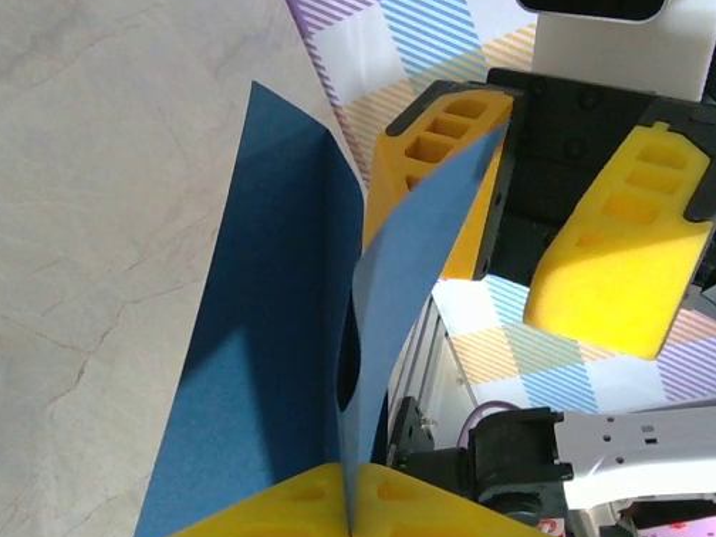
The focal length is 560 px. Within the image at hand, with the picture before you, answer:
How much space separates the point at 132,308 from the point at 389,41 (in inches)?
19.17

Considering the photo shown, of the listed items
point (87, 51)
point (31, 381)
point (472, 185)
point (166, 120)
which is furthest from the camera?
point (166, 120)

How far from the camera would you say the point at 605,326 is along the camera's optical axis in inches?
4.72

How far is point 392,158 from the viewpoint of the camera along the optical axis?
0.14 m

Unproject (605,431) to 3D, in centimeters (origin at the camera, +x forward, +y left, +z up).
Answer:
(43.3, -19.3, -12.7)

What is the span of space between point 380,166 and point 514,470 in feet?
1.18

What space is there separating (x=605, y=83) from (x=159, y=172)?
247 millimetres

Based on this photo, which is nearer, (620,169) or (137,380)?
(620,169)

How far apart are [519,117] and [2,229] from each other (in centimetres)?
20.8

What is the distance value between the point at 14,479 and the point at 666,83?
0.27 metres

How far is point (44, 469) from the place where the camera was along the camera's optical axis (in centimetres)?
21.7

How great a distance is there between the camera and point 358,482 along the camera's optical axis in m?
0.08

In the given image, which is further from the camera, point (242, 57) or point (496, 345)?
point (496, 345)

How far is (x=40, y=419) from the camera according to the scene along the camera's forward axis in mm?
221

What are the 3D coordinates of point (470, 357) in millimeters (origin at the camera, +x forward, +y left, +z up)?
(807, -163, -129)

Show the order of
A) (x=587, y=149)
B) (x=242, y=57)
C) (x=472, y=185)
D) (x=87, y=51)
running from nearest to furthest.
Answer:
(x=472, y=185), (x=587, y=149), (x=87, y=51), (x=242, y=57)

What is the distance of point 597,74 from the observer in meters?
0.19

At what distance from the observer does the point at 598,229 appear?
0.12 m

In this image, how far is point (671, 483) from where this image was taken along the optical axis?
1.320ft

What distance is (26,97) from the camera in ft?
0.85

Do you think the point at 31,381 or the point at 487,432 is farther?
the point at 487,432

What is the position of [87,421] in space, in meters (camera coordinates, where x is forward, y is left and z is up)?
(0.241, 0.120, -0.068)

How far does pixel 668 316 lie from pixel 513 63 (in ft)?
1.88
